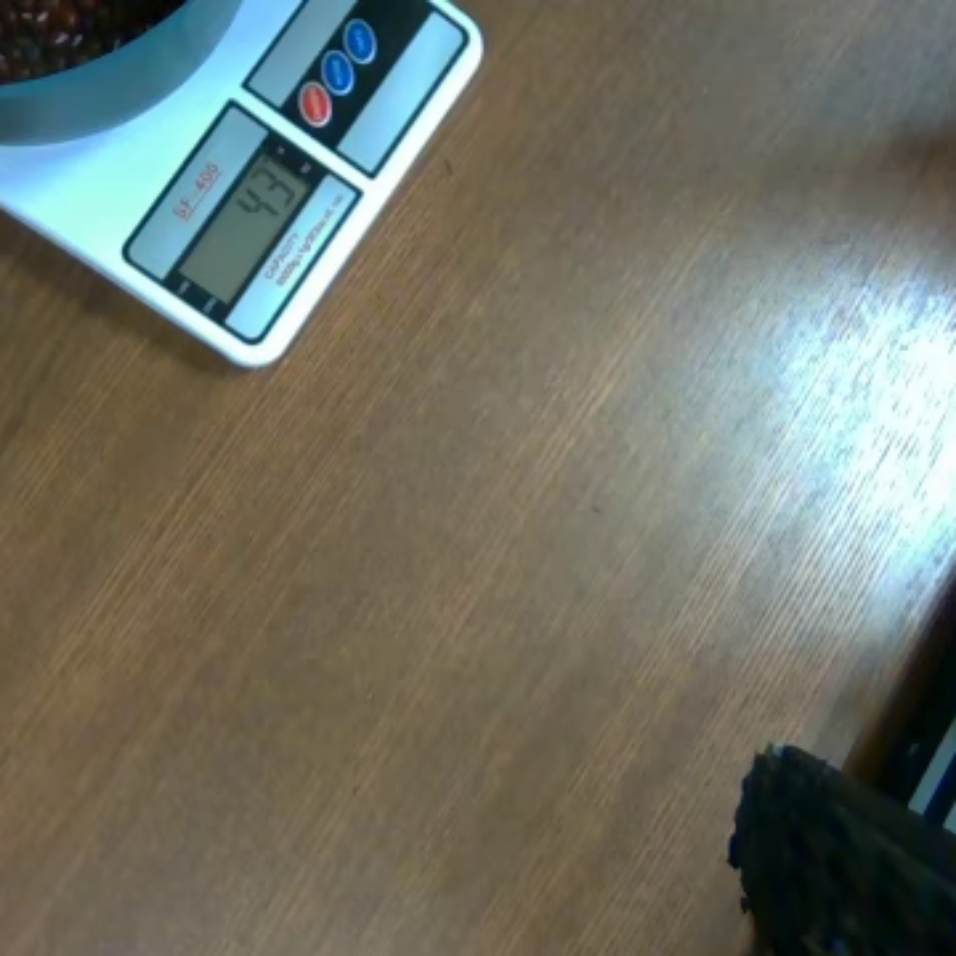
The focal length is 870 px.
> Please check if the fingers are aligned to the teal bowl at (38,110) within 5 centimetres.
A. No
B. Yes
A
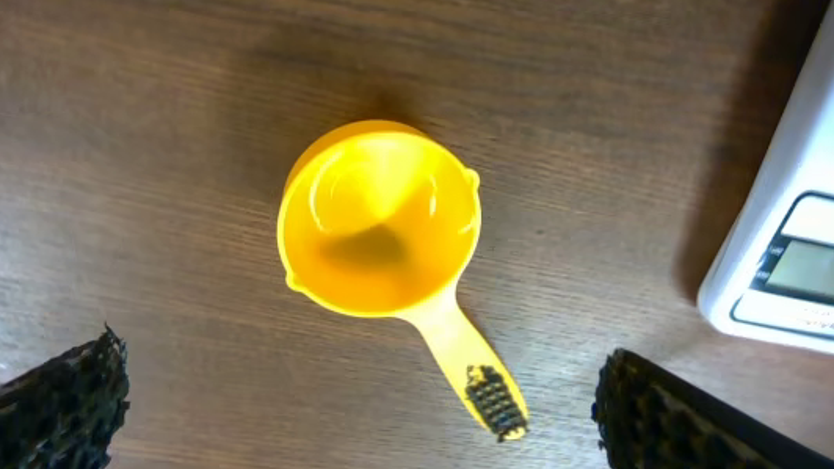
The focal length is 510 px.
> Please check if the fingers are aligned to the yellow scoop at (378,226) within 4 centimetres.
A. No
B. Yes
B
